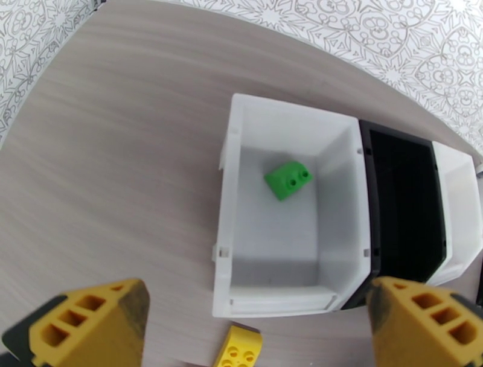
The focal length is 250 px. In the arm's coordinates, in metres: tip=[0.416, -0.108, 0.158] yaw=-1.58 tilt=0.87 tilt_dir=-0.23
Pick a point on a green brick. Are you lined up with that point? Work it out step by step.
Green brick: at (289, 179)
Going straight down, the gripper lands at: (228, 285)
Offset right in the picture: about 0.063 m
Offset up in the picture: about 0.095 m
Picture right, in the arm's axes = (cos(yaw), sin(yaw)) = (cos(-1.58), sin(-1.58)) = (-0.009, -1.000)
Picture up, in the arm's axes = (-sin(yaw), cos(yaw)) = (1.000, -0.009)
Move = offset right * picture right + offset up * picture up = 0.063 * (-0.009, -1.000) + 0.095 * (1.000, -0.009) = (0.094, -0.064) m
New position = tip + move = (0.416, -0.108) + (0.094, -0.064) = (0.510, -0.172) m
Length of the move = sqrt(0.094^2 + (-0.064)^2) = 0.114 m
Lined up (within 0.02 m)? 0.114 >= 0.02, so no
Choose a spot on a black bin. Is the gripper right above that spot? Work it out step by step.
Black bin: at (372, 198)
Going straight down, the gripper lands at: (228, 285)
Offset right in the picture: about 0.119 m
Offset up in the picture: about 0.065 m
Picture right, in the arm's axes = (cos(yaw), sin(yaw)) = (cos(-1.58), sin(-1.58)) = (-0.009, -1.000)
Picture up, in the arm's axes = (-sin(yaw), cos(yaw)) = (1.000, -0.009)
Move = offset right * picture right + offset up * picture up = 0.119 * (-0.009, -1.000) + 0.065 * (1.000, -0.009) = (0.064, -0.120) m
New position = tip + move = (0.416, -0.108) + (0.064, -0.120) = (0.480, -0.228) m
Length of the move = sqrt(0.064^2 + (-0.120)^2) = 0.136 m
Lined up (within 0.02 m)? 0.136 >= 0.02, so no
